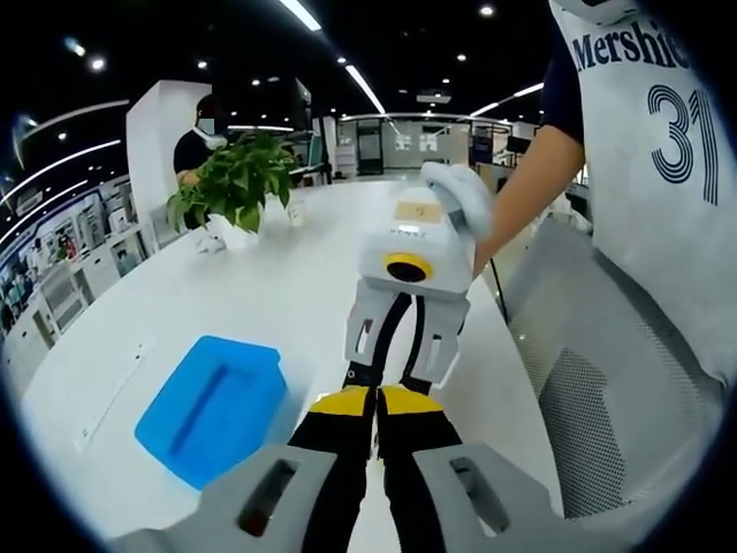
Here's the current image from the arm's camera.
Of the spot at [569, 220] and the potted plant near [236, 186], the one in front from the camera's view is the potted plant near [236, 186].
